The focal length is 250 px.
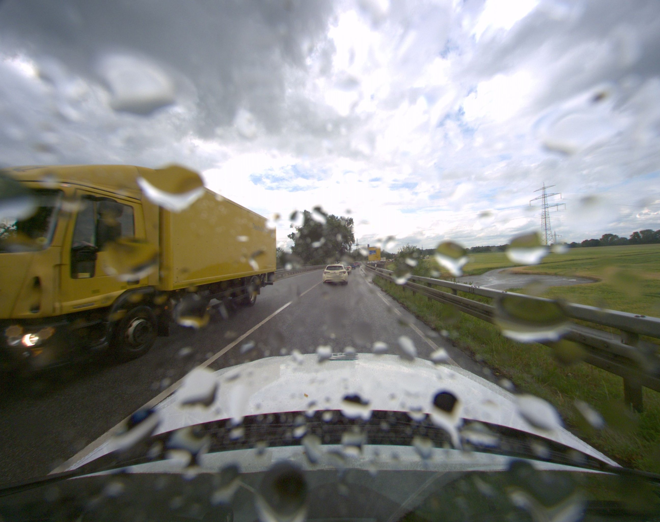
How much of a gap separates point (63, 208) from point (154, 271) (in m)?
1.65

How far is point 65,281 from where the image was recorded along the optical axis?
376 cm

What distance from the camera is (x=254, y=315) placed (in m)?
7.21

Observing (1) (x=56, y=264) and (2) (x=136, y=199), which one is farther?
(2) (x=136, y=199)

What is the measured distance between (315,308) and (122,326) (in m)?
5.24

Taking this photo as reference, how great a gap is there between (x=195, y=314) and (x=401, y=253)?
56.5ft

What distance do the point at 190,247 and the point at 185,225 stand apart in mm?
465

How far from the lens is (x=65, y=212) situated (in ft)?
13.9

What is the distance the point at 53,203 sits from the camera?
4120 mm

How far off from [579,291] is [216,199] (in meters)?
39.3

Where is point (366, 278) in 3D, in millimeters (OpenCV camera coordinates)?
(2924, 1721, 22966)

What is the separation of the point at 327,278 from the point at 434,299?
1017 centimetres

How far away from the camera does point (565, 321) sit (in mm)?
19881

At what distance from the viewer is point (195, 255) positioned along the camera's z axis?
5.45 meters

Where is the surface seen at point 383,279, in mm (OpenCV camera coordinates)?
(3893, 1594, 19764)

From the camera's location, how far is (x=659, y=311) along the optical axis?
18.9m

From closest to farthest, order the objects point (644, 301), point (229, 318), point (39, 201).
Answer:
1. point (39, 201)
2. point (229, 318)
3. point (644, 301)

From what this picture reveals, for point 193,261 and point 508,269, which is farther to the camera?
point 508,269

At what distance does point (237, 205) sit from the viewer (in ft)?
24.3

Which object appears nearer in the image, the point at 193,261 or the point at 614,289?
the point at 193,261

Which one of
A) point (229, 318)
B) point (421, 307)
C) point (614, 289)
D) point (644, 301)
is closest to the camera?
point (229, 318)

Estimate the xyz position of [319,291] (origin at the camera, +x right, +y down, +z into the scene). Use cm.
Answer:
(-81, 168, 1295)

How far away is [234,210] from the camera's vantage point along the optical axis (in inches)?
284
